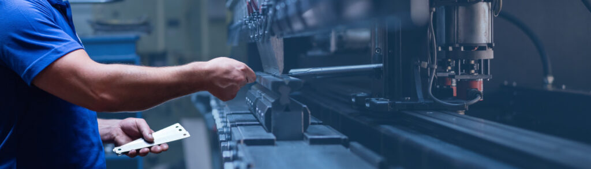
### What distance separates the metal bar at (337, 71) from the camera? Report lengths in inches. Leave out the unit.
59.3

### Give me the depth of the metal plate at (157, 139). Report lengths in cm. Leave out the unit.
133.1

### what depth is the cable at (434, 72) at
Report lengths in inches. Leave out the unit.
60.1

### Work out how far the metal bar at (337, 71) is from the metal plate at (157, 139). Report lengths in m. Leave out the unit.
0.440

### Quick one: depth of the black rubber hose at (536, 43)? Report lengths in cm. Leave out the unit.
203.0

